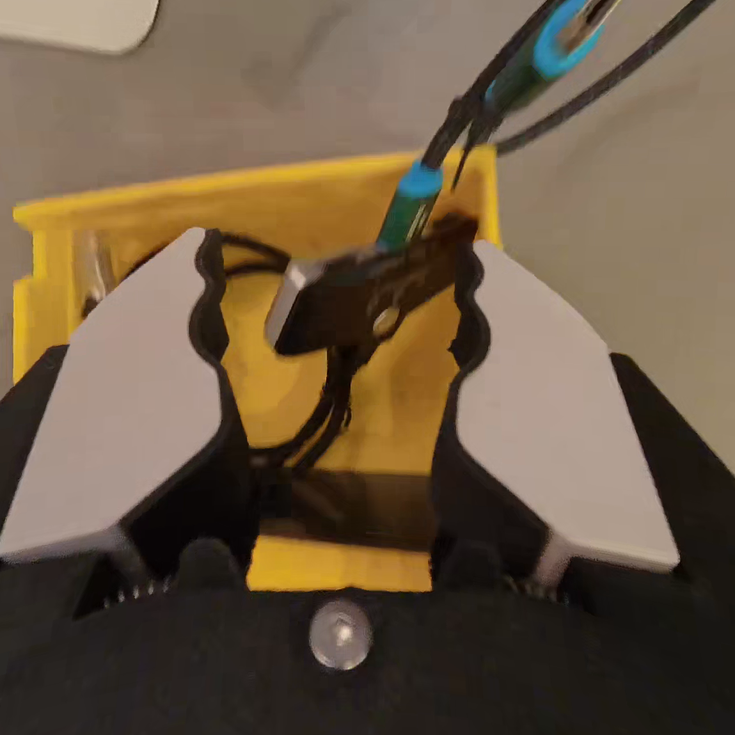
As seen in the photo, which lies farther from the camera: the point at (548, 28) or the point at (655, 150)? The point at (655, 150), by depth.
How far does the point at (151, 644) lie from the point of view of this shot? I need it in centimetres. It's roughly 5cm from the lens.
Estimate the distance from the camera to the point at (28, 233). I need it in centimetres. Depth: 35cm.
